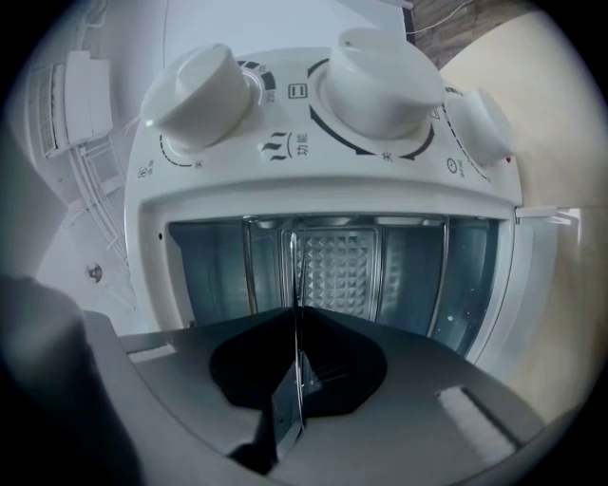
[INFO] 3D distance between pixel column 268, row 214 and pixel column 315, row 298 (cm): 28.2
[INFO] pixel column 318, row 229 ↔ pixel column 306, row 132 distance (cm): 25.3
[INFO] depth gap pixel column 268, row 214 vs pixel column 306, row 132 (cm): 2.4
